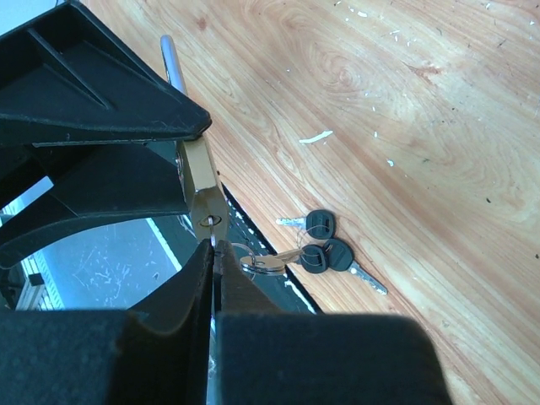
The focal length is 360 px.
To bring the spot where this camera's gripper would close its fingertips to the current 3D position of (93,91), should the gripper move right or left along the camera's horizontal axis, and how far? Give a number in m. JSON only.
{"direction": "left", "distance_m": 0.048}

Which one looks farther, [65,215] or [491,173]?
[491,173]

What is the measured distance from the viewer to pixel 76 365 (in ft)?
0.095

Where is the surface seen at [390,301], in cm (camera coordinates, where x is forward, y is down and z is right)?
(30.4, 8.0, 9.6)

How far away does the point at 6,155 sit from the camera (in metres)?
0.160

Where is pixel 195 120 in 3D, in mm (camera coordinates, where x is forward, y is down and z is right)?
(138, -32, -29)

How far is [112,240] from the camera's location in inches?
21.64

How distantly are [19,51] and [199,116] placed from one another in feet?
0.255

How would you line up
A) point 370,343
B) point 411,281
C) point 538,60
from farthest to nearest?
point 411,281, point 538,60, point 370,343

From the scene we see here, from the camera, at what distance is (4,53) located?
0.428 feet

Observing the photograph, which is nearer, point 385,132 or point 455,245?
point 455,245

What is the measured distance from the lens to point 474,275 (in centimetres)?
26.9

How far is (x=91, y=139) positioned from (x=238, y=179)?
10.38 inches

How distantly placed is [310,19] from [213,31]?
128 millimetres

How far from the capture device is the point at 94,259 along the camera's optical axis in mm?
590

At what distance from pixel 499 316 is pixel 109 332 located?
293 mm

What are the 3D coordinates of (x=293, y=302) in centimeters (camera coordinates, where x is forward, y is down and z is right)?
(36.1, 9.8, 2.2)

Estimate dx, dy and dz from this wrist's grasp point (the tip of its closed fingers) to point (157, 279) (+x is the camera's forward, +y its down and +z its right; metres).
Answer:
(0.336, 0.087, -0.133)

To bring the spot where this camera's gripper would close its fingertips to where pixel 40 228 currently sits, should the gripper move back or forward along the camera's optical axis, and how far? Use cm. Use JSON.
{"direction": "forward", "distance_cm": 3.0}

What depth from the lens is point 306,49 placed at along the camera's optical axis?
33.8 cm

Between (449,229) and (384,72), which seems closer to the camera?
(449,229)

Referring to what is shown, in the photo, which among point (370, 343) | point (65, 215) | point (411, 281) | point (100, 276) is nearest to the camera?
point (370, 343)

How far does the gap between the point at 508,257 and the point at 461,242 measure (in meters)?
0.028

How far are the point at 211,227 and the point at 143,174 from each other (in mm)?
69

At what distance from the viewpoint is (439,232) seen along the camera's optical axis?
0.921ft

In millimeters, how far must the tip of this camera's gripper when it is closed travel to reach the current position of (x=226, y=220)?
12

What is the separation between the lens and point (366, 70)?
307 mm
